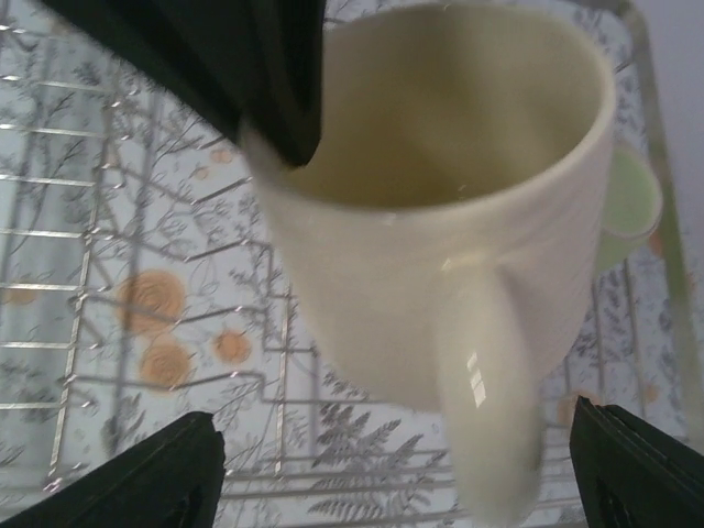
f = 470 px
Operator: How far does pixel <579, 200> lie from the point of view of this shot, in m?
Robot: The camera sees pixel <579, 200> at a depth of 0.095m.
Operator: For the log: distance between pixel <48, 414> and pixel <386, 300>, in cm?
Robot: The distance separating pixel <48, 414> and pixel <386, 300> is roughly 25.3cm.
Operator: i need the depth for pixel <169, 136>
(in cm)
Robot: From the lens, pixel <169, 136> is about 32.4cm away.
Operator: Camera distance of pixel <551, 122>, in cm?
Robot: Pixel <551, 122> is at a depth of 13.8cm.
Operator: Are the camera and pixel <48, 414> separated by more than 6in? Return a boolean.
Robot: True
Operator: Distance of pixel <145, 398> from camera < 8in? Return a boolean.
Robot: False
